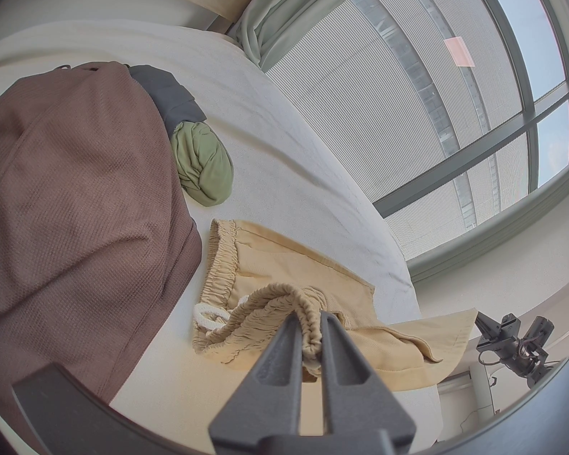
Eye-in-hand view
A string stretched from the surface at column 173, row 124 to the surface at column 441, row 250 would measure 200.9 centimetres.
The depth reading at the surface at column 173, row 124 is 20.6 centimetres.
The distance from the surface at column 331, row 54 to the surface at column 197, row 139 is 107.6 centimetres.
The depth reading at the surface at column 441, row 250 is 136.8 centimetres.
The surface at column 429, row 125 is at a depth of 93.0 centimetres.
